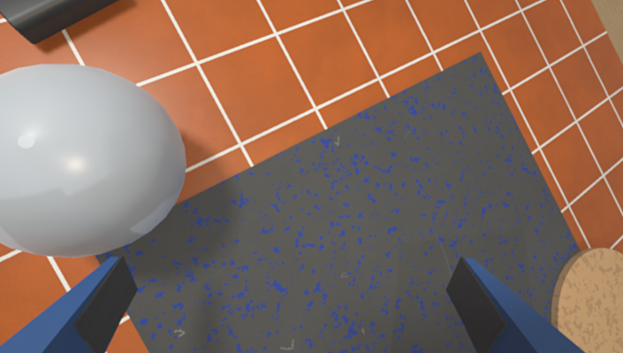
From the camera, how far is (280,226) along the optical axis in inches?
5.96

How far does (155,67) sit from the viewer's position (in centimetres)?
14.1

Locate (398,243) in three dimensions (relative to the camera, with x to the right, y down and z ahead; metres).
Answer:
(0.052, 0.041, 0.173)

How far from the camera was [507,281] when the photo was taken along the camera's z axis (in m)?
0.20

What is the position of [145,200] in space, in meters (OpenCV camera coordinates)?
(-0.053, 0.008, 0.087)

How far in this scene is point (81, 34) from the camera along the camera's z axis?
132 mm

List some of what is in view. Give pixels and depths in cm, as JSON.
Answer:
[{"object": "coaster", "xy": [607, 312], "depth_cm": 21.5}, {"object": "ball", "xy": [62, 160], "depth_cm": 7.0}]

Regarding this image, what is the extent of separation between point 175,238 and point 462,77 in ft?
0.69

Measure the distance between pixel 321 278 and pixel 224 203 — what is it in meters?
0.07

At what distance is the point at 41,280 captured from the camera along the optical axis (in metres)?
0.12

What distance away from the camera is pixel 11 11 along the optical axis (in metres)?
0.11

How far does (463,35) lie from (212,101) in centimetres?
18.4

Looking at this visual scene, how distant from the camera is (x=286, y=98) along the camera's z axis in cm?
16.1

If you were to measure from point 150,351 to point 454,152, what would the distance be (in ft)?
0.68

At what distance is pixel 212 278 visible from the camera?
0.14 meters
